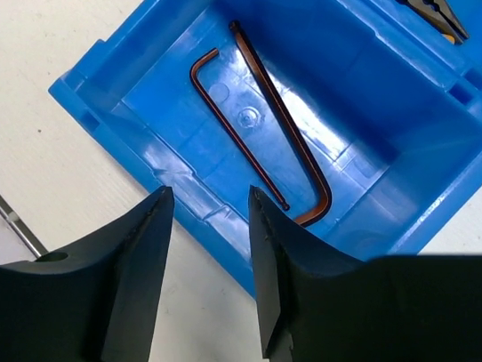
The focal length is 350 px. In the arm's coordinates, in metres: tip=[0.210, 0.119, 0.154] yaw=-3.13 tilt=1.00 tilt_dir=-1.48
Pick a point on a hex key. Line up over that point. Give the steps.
Hex key: at (213, 52)
Spot straight below the gripper: (236, 194)
Offset right in the image ≈ -0.020 m
Offset up in the image ≈ 0.119 m
Image right, in the arm's axes = (cos(yaw), sin(yaw)) = (cos(-3.13), sin(-3.13)) = (-1.000, -0.012)
Image up, in the arm's axes = (-sin(yaw), cos(yaw)) = (0.012, -1.000)
Move = offset right × image right + offset up × image up = -0.020 × (-1.000, -0.012) + 0.119 × (0.012, -1.000) = (0.021, -0.119) m
New position = tip + move = (0.210, 0.119) + (0.021, -0.119) = (0.231, 0.000) m
Distance to move = √(0.021² + (-0.119)²) = 0.121 m
Lined up to begin with (within 0.02 m)? 0.121 ≥ 0.02, so no
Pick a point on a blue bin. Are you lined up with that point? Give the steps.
Blue bin: at (399, 110)
Spot straight below the gripper: (236, 194)
Offset right in the image ≈ 0.110 m
Offset up in the image ≈ 0.055 m
Image right, in the arm's axes = (cos(yaw), sin(yaw)) = (cos(-3.13), sin(-3.13)) = (-1.000, -0.012)
Image up, in the arm's axes = (-sin(yaw), cos(yaw)) = (0.012, -1.000)
Move = offset right × image right + offset up × image up = 0.110 × (-1.000, -0.012) + 0.055 × (0.012, -1.000) = (-0.109, -0.056) m
New position = tip + move = (0.210, 0.119) + (-0.109, -0.056) = (0.101, 0.063) m
Distance to move = √((-0.109)² + (-0.056)²) = 0.123 m
Lined up (within 0.02 m)? 0.123 ≥ 0.02, so no
